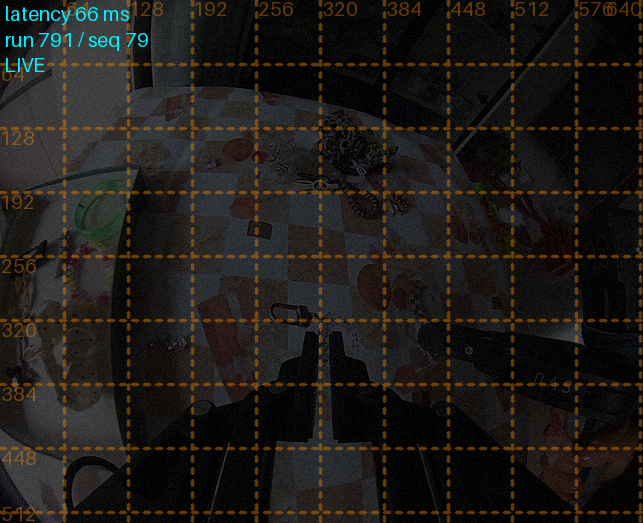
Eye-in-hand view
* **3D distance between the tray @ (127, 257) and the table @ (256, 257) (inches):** 5
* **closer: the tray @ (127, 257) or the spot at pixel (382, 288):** tray @ (127, 257)
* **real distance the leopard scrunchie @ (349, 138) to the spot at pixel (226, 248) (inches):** 8
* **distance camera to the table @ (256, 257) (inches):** 9
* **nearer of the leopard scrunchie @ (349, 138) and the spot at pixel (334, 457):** spot at pixel (334, 457)
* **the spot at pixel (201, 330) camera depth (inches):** 7
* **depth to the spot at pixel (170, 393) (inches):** 6
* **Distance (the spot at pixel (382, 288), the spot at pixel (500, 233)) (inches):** 53
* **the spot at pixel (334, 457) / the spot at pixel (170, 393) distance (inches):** 6
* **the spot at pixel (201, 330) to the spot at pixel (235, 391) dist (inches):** 2
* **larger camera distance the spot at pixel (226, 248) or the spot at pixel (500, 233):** spot at pixel (500, 233)
